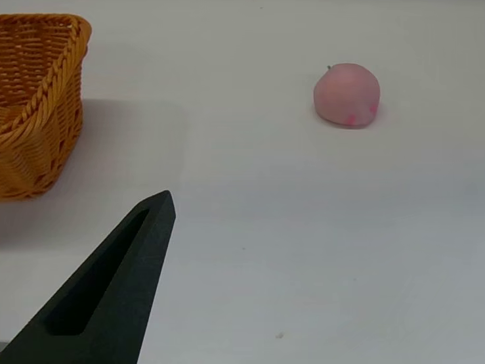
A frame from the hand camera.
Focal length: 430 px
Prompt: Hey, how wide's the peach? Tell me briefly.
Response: 0.065 m, roughly.

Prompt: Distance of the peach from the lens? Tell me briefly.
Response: 0.395 m.

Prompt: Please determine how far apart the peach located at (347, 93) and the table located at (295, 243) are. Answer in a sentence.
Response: They're about 0.164 m apart.

